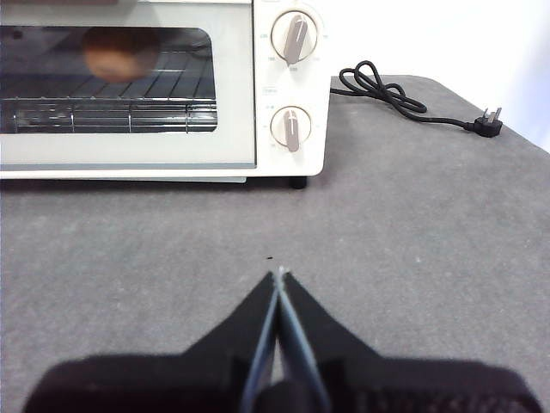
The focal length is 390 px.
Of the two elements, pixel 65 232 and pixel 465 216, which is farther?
pixel 465 216

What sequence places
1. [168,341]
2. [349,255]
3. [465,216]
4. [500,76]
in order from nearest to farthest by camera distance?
[168,341] → [349,255] → [465,216] → [500,76]

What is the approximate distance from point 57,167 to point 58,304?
143 millimetres

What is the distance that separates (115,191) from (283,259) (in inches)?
7.56

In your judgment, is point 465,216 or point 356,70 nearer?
point 465,216

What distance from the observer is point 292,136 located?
1.123ft

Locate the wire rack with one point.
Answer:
[104,107]

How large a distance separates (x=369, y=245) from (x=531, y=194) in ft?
0.69

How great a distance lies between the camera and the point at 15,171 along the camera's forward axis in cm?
35.1

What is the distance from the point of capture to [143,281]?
28.8 centimetres

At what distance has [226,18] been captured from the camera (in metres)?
0.29

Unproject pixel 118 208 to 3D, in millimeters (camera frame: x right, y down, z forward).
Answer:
(-153, 3, 364)

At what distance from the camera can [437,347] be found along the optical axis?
25.0 cm

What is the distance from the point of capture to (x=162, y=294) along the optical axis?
278 millimetres

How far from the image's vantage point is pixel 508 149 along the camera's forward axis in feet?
1.67

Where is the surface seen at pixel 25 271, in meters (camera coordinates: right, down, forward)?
(-0.193, 0.050, 0.292)

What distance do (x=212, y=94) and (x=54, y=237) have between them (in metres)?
0.18

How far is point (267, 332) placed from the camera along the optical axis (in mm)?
97

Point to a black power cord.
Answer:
[404,103]
